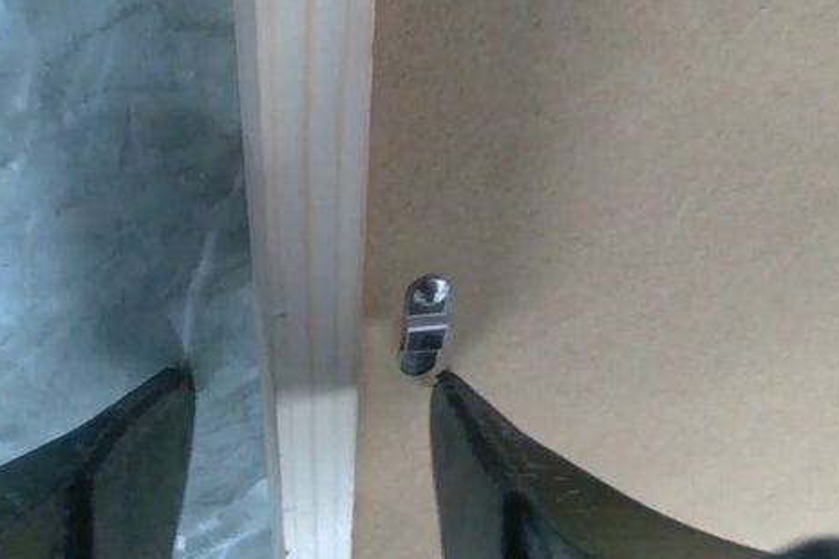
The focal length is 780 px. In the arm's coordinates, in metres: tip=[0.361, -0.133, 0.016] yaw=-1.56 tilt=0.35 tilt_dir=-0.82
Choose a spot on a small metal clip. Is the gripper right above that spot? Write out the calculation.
Small metal clip: at (424, 335)
Where the gripper would land: (307, 382)
Error right in the picture ~ 0.021 m
Error up in the picture ~ 0.010 m
Picture right, in the arm's axes = (cos(yaw), sin(yaw)) = (cos(-1.56), sin(-1.56)) = (0.011, -1.000)
Picture up, in the arm's axes = (-sin(yaw), cos(yaw)) = (1.000, 0.011)
Move = error right * picture right + error up * picture up = 0.021 * (0.011, -1.000) + 0.010 * (1.000, 0.011) = (0.010, -0.021) m
Goal = tip + move = (0.361, -0.133) + (0.010, -0.021) = (0.371, -0.154) m
Length of the move = sqrt(0.010**2 + (-0.021)**2) = 0.023 m
Lined up (within 0.02 m)? 0.023 >= 0.02, so no
